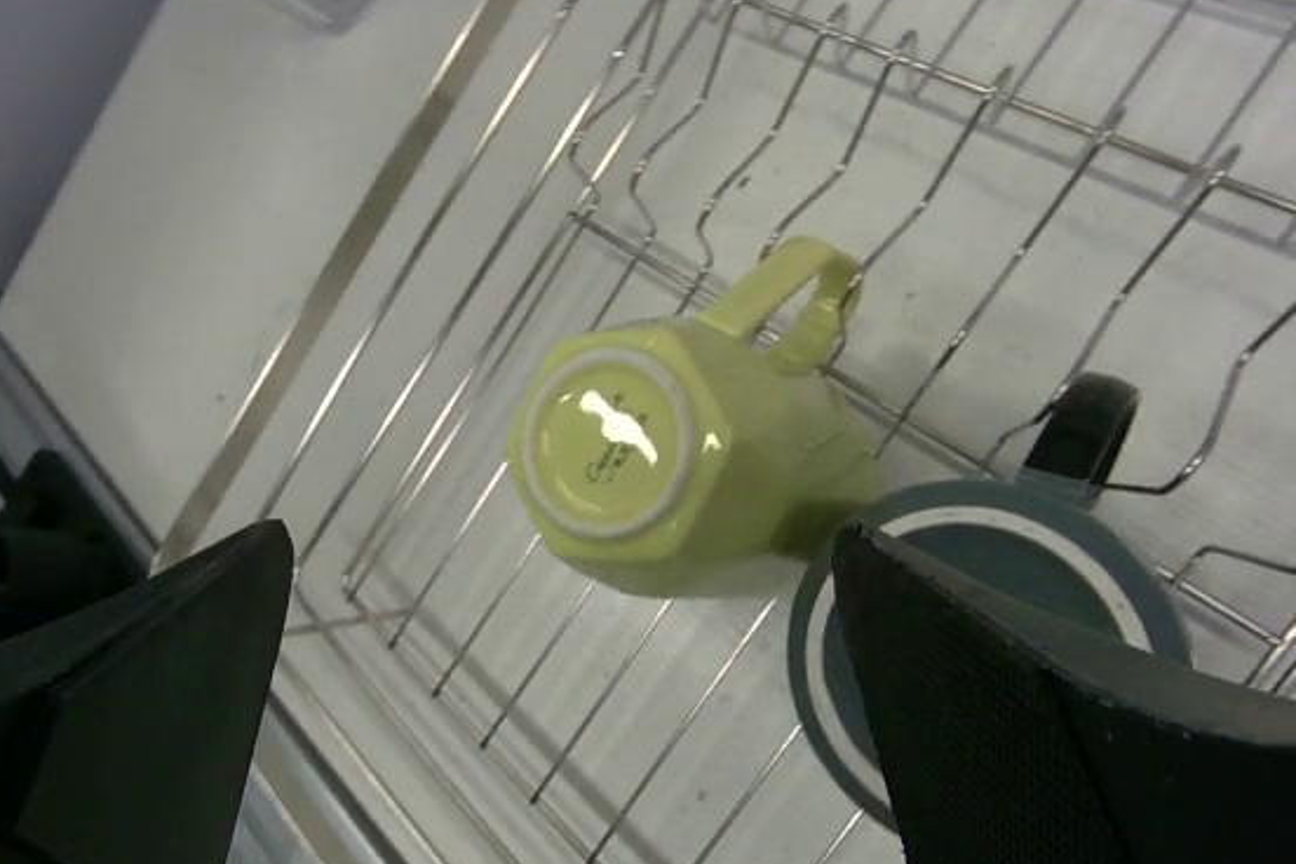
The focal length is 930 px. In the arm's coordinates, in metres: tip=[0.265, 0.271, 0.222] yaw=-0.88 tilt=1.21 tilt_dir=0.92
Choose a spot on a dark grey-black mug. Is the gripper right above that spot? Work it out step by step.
Dark grey-black mug: at (1043, 550)
Where the gripper would land: (760, 565)
Error right in the image: about 0.066 m
Error up in the image: about -0.002 m
Image right, in the arm's axes = (cos(yaw), sin(yaw)) = (cos(-0.88), sin(-0.88)) = (0.637, -0.771)
Image up, in the arm's axes = (-sin(yaw), cos(yaw)) = (0.771, 0.637)
Move = error right * image right + error up * image up = 0.066 * (0.637, -0.771) + (-0.002) * (0.771, 0.637) = (0.041, -0.052) m
Goal = tip + move = (0.265, 0.271) + (0.041, -0.052) = (0.306, 0.219) m
Length of the move = sqrt(0.041^2 + (-0.052)^2) = 0.066 m
Lined up (within 0.02 m)? 0.066 >= 0.02, so no
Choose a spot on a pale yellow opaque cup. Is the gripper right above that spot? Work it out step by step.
Pale yellow opaque cup: at (675, 435)
Where the gripper would land: (760, 565)
Error right in the image: about -0.008 m
Error up in the image: about 0.027 m
Image right, in the arm's axes = (cos(yaw), sin(yaw)) = (cos(-0.88), sin(-0.88)) = (0.637, -0.771)
Image up, in the arm's axes = (-sin(yaw), cos(yaw)) = (0.771, 0.637)
Move = error right * image right + error up * image up = -0.008 * (0.637, -0.771) + 0.027 * (0.771, 0.637) = (0.016, 0.023) m
Goal = tip + move = (0.265, 0.271) + (0.016, 0.023) = (0.281, 0.294) m
Length of the move = sqrt(0.016^2 + 0.023^2) = 0.028 m
Lined up (within 0.02 m)? 0.028 >= 0.02, so no
